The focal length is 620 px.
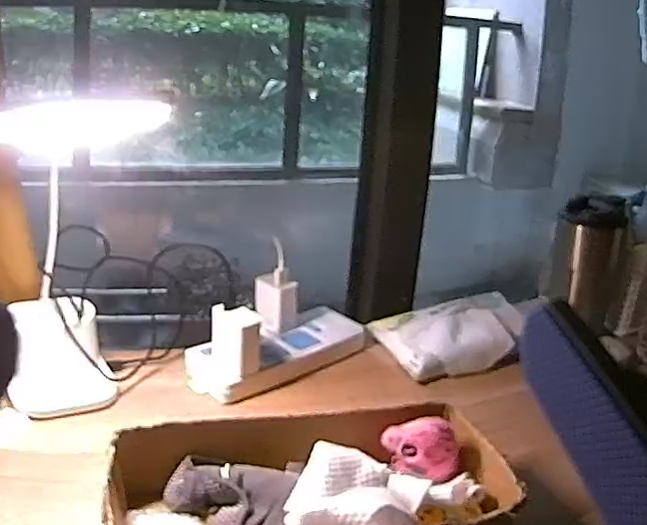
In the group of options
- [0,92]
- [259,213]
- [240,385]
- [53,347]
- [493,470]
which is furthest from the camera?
[259,213]

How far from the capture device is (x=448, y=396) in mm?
601

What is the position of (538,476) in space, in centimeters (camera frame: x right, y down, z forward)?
(18.6, 19.2, 48.6)

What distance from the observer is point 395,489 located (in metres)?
0.407

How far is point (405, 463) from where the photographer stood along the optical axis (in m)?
0.443

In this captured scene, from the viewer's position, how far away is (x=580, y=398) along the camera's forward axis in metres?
0.092

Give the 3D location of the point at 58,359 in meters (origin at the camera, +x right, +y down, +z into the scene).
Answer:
(-0.238, 0.098, 0.521)

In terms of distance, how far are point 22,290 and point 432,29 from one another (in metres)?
0.540

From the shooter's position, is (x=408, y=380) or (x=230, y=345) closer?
(x=230, y=345)

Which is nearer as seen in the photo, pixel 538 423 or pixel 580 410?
pixel 580 410

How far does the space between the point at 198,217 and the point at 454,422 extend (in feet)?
1.352

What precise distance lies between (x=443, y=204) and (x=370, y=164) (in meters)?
0.232

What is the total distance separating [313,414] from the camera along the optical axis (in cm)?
45.1

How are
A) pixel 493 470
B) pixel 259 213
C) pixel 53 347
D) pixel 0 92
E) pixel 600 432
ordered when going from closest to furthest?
pixel 600 432 < pixel 493 470 < pixel 0 92 < pixel 53 347 < pixel 259 213

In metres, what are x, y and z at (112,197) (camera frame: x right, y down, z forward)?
(-0.246, -0.072, 0.682)

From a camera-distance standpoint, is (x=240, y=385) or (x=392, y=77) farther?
(x=392, y=77)

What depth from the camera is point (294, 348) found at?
626 mm

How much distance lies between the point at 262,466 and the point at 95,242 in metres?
0.350

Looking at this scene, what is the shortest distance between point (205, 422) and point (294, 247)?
400mm

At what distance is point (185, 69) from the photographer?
661 mm

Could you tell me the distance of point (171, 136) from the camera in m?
0.683

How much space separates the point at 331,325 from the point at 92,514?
0.348m

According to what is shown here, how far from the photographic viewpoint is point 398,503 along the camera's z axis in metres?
0.356
